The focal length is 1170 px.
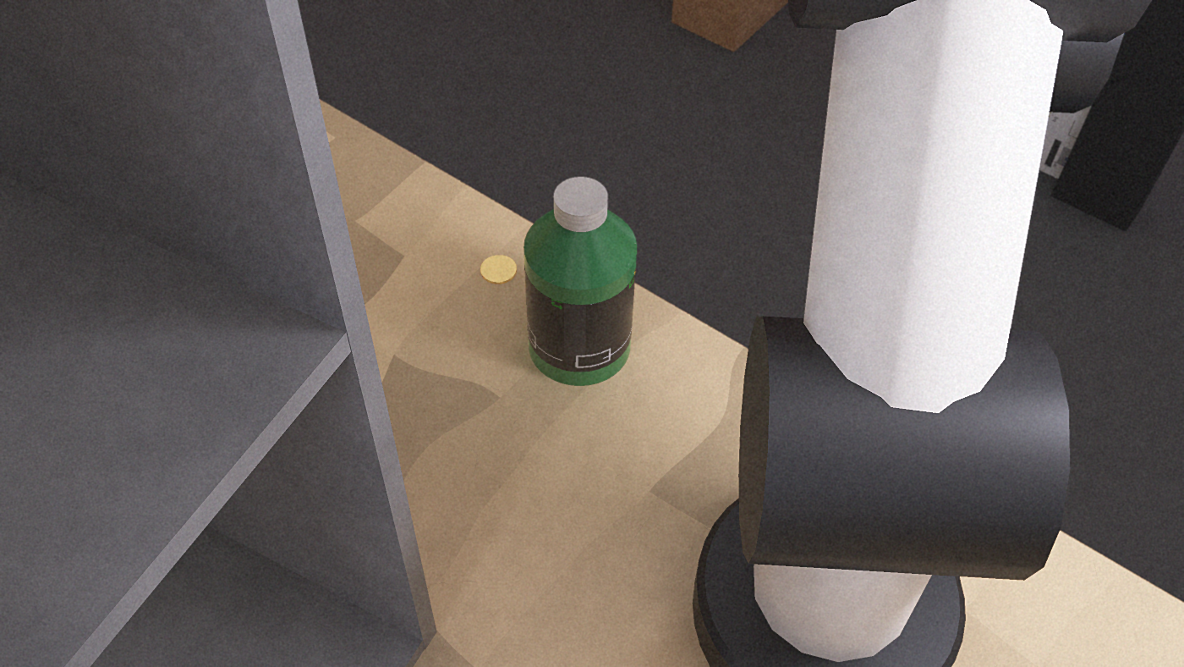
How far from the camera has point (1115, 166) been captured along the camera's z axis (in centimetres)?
168.1

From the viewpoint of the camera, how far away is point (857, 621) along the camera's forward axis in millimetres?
553

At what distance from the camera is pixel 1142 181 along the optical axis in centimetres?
166.9

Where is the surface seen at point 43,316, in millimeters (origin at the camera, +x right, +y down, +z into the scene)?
(-193, -6, 413)

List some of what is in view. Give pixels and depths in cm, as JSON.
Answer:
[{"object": "coin", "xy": [498, 269], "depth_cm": 79.1}]

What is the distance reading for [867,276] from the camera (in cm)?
44.8

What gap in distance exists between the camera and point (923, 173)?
42.5 cm

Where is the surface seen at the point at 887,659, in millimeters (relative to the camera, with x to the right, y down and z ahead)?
(149, 165, 592)

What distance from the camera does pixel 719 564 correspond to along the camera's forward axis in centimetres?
62.3

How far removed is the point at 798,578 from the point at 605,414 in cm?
20.6

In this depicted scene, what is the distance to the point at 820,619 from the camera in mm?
560

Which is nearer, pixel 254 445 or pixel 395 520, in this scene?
pixel 254 445

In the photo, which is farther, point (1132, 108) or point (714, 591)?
point (1132, 108)

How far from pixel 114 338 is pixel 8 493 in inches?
2.53

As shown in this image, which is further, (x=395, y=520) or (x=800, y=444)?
(x=395, y=520)

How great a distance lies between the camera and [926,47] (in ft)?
1.353

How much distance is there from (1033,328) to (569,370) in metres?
1.102

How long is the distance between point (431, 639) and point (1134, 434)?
3.916ft
